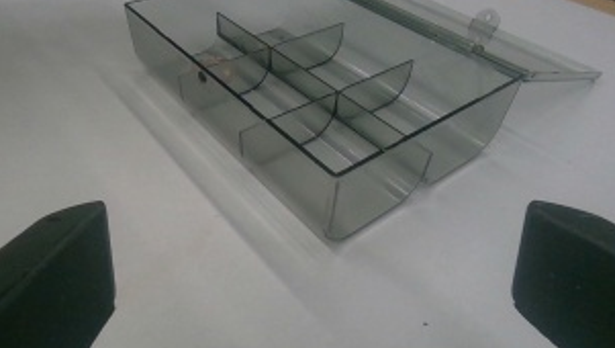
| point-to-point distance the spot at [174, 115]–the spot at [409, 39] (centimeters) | 14 |
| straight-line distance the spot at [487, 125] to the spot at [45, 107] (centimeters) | 24 |
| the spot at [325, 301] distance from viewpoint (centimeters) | 17 |
